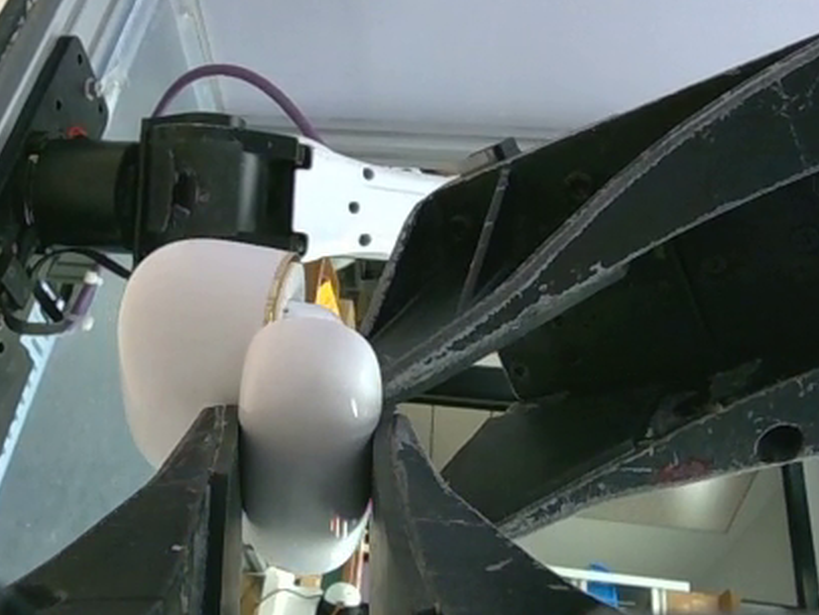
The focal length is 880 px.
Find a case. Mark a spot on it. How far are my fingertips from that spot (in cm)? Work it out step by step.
Where the fingertips would meet: at (302, 434), depth ≈ 14.9 cm
Case: at (303, 472), depth ≈ 12.9 cm
Ahead = object depth − fingertip depth = 12.9 − 14.9 = -2.0 cm
Right of the fingertips ≈ 0.0 cm
Down from the fingertips ≈ 0.3 cm
Straight-line distance = √(ahead² + right² + down²) = √((-2.0)² + 0.0² + 0.3²) = 2.0 cm
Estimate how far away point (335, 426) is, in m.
0.129
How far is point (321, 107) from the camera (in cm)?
83.6
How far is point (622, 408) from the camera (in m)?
0.184
